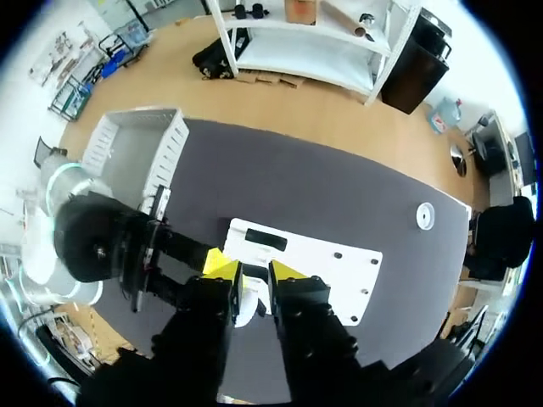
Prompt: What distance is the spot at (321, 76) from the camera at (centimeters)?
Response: ~105.0 centimeters

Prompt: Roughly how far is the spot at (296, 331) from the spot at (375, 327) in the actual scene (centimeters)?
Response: ~37.5 centimeters

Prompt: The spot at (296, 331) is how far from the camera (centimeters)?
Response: ~5.7 centimeters

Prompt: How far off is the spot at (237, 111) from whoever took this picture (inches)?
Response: ~48.6 inches

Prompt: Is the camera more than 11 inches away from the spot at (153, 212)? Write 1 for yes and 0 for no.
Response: 0

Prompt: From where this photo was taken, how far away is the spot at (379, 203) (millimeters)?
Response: ~299 millimeters

